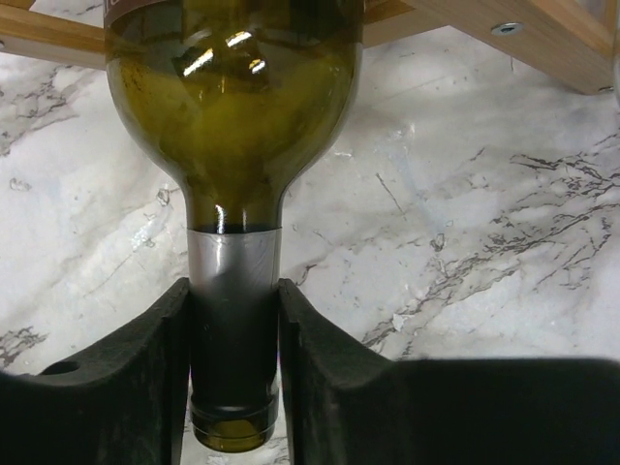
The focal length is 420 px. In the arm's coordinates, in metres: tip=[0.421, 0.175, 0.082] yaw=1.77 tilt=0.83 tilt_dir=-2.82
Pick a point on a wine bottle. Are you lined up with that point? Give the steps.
Wine bottle: pixel (232, 70)
Spot straight below the gripper: (238, 288)
Gap right in the picture: about 0.006 m
Gap up in the picture: about 0.062 m
Picture right, in the arm's axes = (cos(yaw), sin(yaw)) = (cos(1.77), sin(1.77)) = (-0.198, 0.980)
Picture up, in the arm's axes = (-sin(yaw), cos(yaw)) = (-0.980, -0.198)
Move = gap right * picture right + gap up * picture up = 0.006 * (-0.198, 0.980) + 0.062 * (-0.980, -0.198) = (-0.062, -0.006) m
Target = tip + move = (0.421, 0.175) + (-0.062, -0.006) = (0.359, 0.169) m
Length of the move = sqrt((-0.062)^2 + (-0.006)^2) = 0.062 m
Lined up (within 0.02 m)? 0.062 >= 0.02, so no
